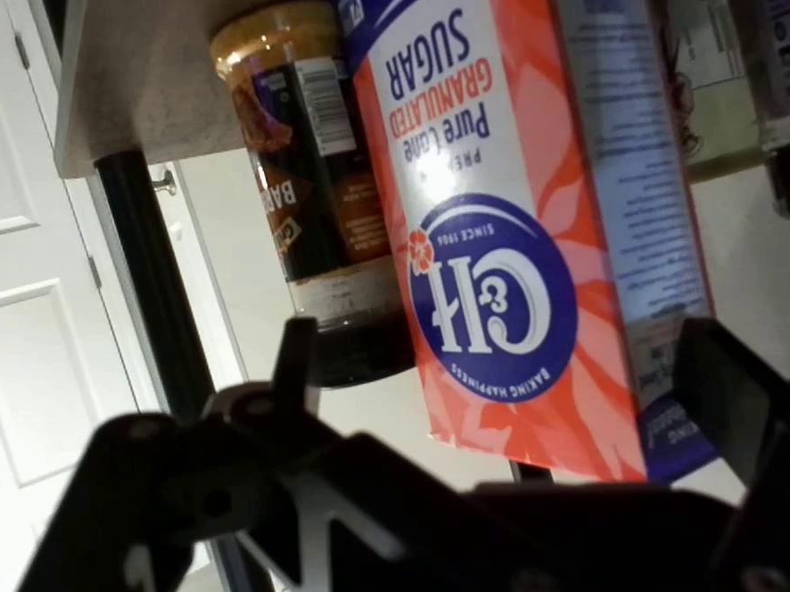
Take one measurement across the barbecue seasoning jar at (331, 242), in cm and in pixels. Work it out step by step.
True span ~ 13.8 cm
Endpoints: (266, 6), (370, 381)
Span in the image = sqrt((370 - 266)**2 + (381 - 6)**2) = 389 px
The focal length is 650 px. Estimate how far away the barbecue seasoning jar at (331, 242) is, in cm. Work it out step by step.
Depth = focal length * true span / span in the image = 650 * 13.8 / 389 = 23.1 cm
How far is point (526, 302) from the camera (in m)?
0.18
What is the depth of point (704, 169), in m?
0.26
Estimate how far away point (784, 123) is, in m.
0.19
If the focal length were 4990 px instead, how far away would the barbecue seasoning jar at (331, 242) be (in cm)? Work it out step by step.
Depth = focal length * true span / span in the image = 4990 * 13.8 / 389 = 177.0 cm
